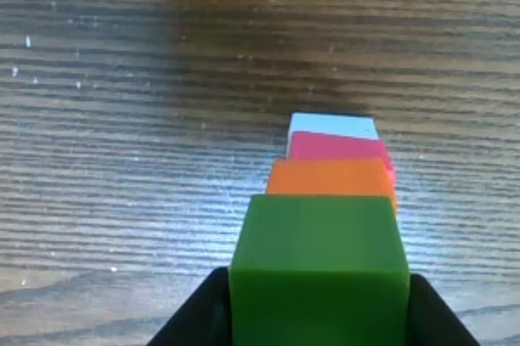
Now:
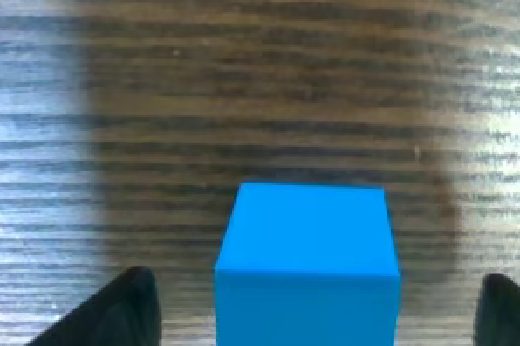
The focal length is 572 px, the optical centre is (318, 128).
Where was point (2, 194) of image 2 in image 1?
out of view
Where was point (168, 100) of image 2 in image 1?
out of view
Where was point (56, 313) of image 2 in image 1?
out of view
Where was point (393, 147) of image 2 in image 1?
out of view
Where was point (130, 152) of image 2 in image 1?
out of view
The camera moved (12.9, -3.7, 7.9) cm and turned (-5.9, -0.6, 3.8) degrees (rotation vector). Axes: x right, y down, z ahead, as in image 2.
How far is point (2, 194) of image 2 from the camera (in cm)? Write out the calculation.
Match in image 1: out of view, so can't triangulate
Depth by eye ≈ 10.3 cm
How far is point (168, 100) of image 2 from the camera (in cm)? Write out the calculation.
Match in image 1: out of view, so can't triangulate
Depth by eye ≈ 9.6 cm
